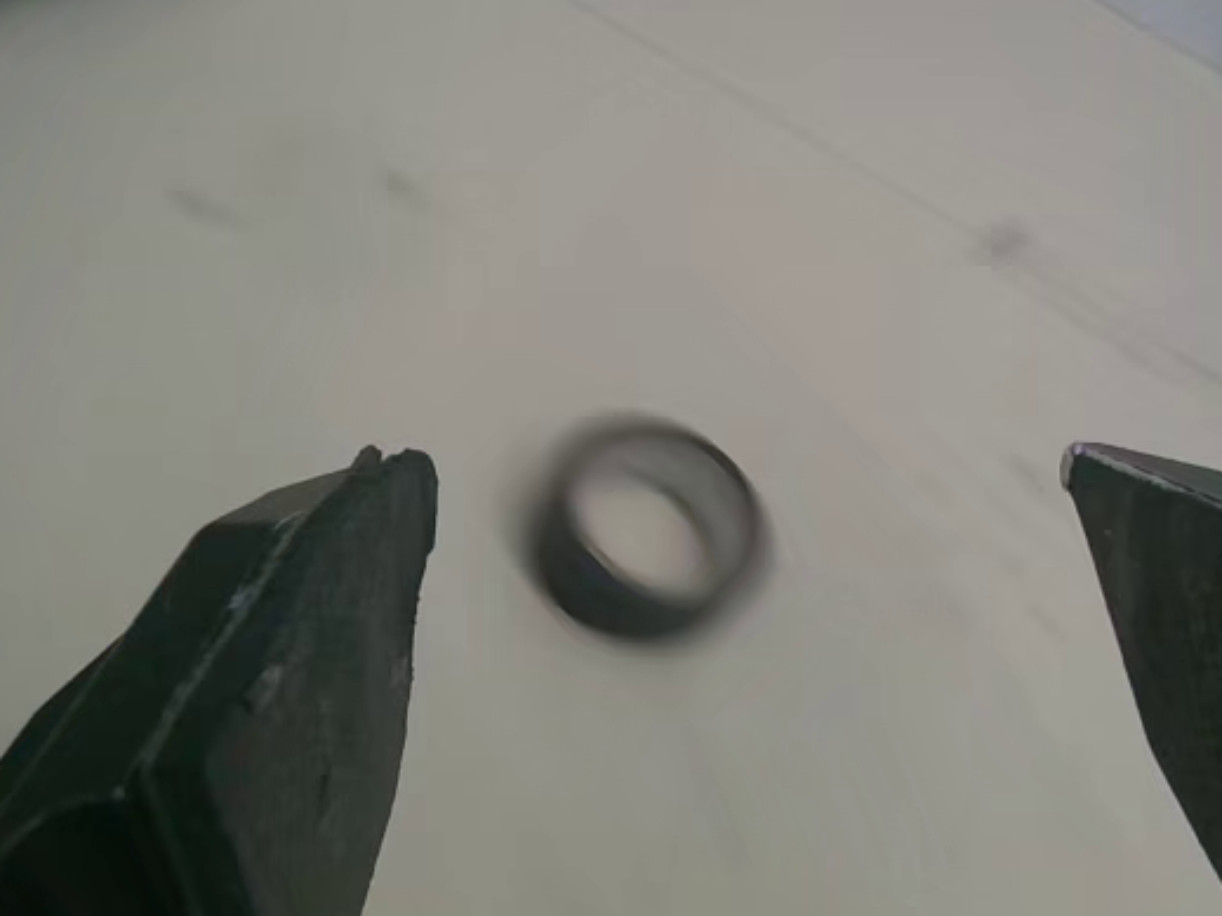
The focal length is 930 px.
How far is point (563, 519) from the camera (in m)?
0.206
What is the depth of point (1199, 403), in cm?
35.6
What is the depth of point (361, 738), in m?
0.075
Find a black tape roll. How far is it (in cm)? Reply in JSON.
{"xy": [651, 450], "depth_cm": 21.8}
